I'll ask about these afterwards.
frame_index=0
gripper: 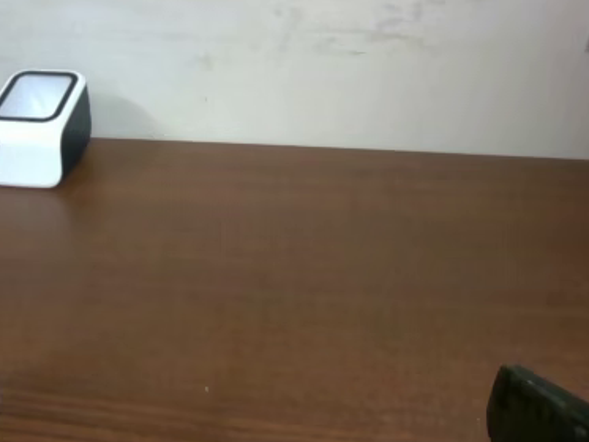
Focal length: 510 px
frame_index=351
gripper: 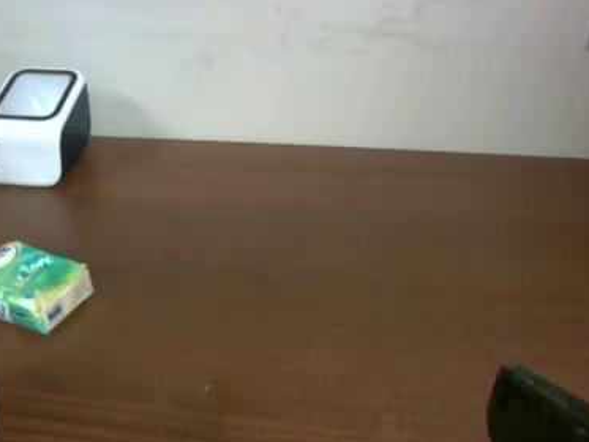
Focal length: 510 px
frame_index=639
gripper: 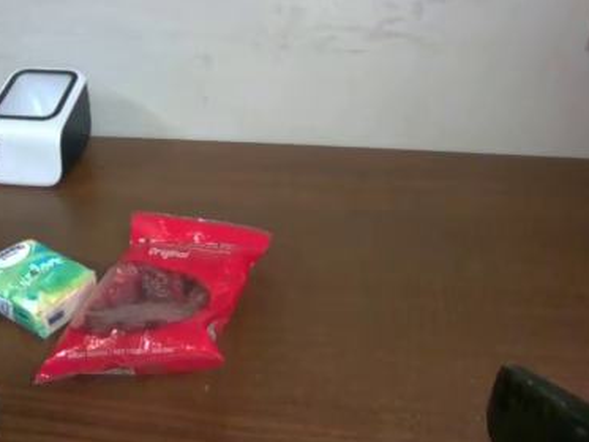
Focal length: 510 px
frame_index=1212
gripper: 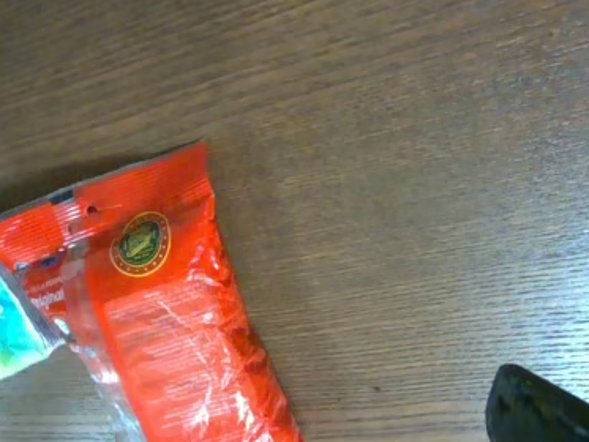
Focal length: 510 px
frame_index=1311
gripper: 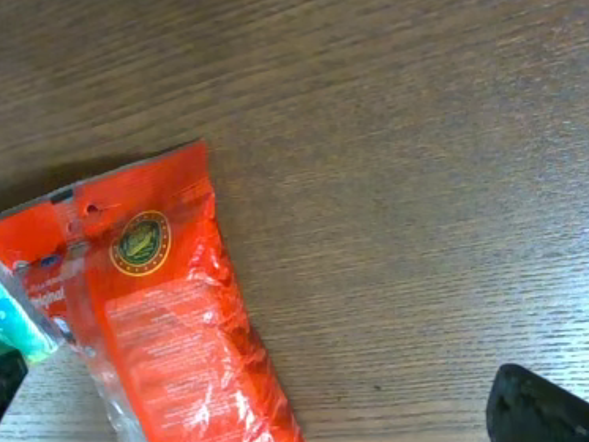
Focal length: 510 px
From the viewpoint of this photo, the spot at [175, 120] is 22cm away.
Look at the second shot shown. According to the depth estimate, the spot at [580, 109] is 63cm from the camera.
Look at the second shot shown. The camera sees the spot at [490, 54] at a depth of 59cm.
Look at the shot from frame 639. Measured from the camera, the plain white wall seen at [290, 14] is 56cm away.
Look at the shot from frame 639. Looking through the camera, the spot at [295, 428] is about 29cm away.
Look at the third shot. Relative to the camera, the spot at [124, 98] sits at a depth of 60cm.
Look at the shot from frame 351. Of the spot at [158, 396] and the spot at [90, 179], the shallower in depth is the spot at [158, 396].
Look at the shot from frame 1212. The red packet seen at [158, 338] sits 21cm from the camera.
